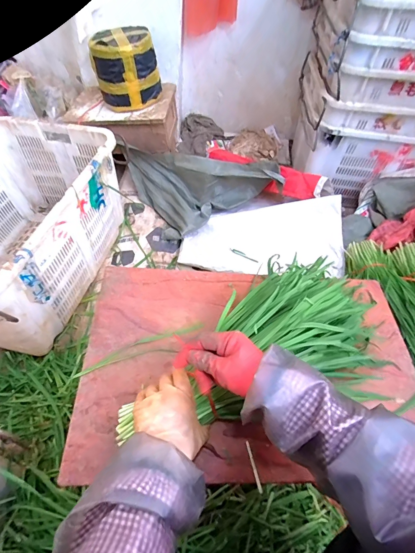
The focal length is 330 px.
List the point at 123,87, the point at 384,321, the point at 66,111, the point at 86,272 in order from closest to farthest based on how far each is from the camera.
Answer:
the point at 384,321 → the point at 86,272 → the point at 123,87 → the point at 66,111

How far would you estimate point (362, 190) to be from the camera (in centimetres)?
139.3

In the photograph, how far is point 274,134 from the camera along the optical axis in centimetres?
177.5

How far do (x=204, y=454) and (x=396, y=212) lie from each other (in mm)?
1192

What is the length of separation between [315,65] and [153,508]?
1.582 m

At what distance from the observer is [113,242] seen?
119.0cm

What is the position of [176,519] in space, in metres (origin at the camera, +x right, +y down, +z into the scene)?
(-0.033, 0.253, 0.341)

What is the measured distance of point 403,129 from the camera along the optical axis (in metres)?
1.184

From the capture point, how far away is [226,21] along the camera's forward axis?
1.389 meters

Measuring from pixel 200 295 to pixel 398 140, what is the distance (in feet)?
3.515

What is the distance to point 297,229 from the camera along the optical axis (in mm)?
1216

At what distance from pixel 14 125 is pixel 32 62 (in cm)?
63.9

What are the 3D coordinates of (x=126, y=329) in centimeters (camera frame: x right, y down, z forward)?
(-14.7, 9.6, 58.9)

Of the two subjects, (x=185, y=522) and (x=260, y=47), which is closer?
(x=185, y=522)

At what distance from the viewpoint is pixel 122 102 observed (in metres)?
1.247

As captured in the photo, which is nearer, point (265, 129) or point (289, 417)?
point (289, 417)

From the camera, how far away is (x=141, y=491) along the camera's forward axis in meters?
0.332

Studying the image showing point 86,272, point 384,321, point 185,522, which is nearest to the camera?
point 185,522

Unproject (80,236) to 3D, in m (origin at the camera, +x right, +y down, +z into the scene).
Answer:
(-0.371, -0.117, 0.958)

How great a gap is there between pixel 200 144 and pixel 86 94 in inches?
21.53

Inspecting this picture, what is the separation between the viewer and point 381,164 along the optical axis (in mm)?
1303

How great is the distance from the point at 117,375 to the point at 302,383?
0.314m
